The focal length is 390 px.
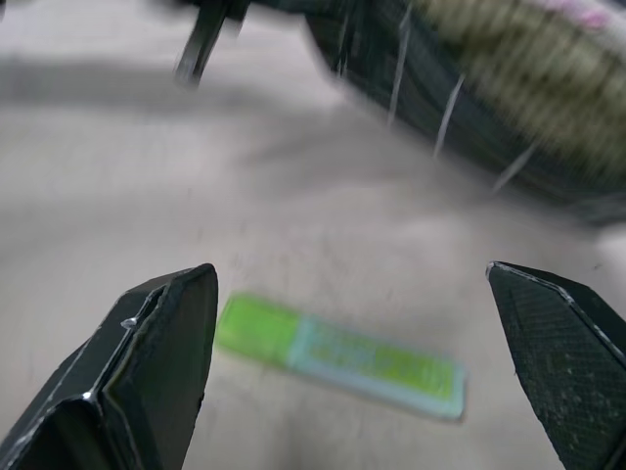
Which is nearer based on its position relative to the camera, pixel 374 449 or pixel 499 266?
pixel 499 266

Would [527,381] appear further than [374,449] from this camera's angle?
No

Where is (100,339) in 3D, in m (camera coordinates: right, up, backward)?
(-0.034, -0.017, -0.062)

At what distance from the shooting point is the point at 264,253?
0.692ft

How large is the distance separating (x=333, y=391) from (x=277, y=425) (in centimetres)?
2.8

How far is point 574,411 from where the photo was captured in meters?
0.069

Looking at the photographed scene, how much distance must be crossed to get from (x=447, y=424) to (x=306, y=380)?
6.3 centimetres

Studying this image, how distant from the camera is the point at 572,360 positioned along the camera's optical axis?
6.9 cm

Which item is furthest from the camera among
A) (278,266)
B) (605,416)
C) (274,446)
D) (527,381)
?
(278,266)

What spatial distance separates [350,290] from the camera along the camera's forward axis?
202 mm

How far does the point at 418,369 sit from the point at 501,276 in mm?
92

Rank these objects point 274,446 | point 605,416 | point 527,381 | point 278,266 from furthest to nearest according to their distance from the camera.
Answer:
point 278,266 > point 274,446 > point 527,381 > point 605,416

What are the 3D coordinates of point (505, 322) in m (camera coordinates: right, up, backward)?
(0.048, -0.021, -0.094)

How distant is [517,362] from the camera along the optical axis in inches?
3.47

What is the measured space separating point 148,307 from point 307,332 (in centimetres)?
11.9

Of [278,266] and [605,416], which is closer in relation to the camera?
[605,416]

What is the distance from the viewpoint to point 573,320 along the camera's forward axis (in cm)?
6.8

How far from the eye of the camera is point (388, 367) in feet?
0.557

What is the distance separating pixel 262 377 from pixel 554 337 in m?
0.124

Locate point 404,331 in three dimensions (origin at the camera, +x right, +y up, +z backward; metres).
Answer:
(0.047, -0.046, -0.189)

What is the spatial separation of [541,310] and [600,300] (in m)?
0.010

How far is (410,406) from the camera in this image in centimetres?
16.6

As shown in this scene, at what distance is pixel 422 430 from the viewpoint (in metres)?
0.162
